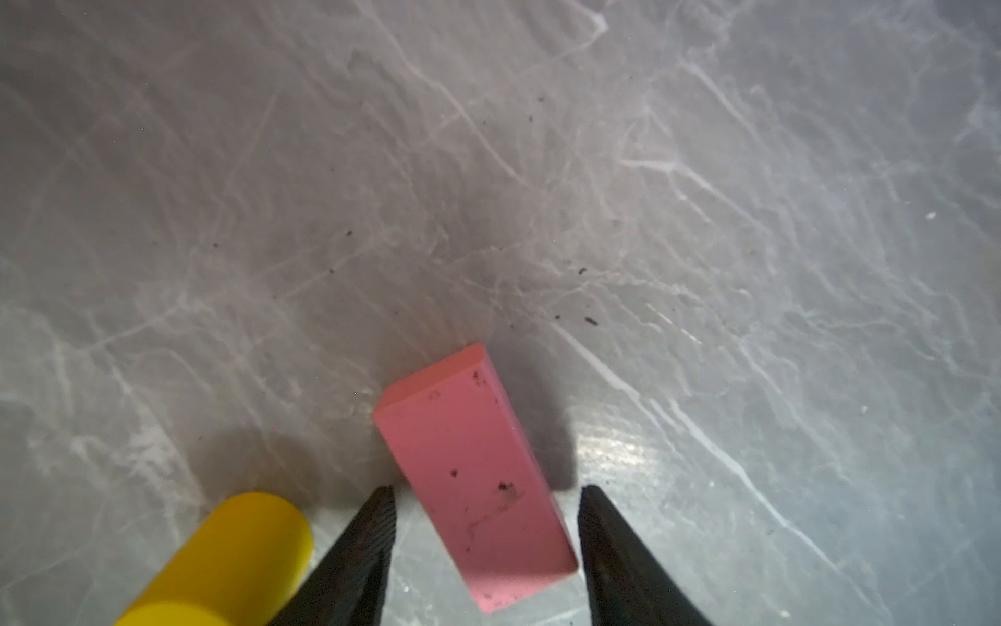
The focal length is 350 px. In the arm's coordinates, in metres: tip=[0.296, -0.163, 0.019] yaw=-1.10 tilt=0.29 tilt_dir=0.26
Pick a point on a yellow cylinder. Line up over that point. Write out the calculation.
Yellow cylinder: pixel (232, 558)
Where the gripper would land: (484, 509)
Offset right in the image ≈ -0.058 m
Offset up in the image ≈ -0.001 m
Image right, in the arm's axes = (cos(yaw), sin(yaw)) = (cos(-1.10), sin(-1.10)) = (0.454, -0.891)
Image up, in the arm's axes = (-sin(yaw), cos(yaw)) = (0.891, 0.454)
Move = offset right * image right + offset up * image up = -0.058 * (0.454, -0.891) + (-0.001) * (0.891, 0.454) = (-0.027, 0.051) m
New position = tip + move = (0.296, -0.163) + (-0.027, 0.051) = (0.269, -0.112) m
Length of the move = sqrt((-0.027)^2 + 0.051^2) = 0.058 m
Lined up already (within 0.02 m)? 0.058 >= 0.02, so no
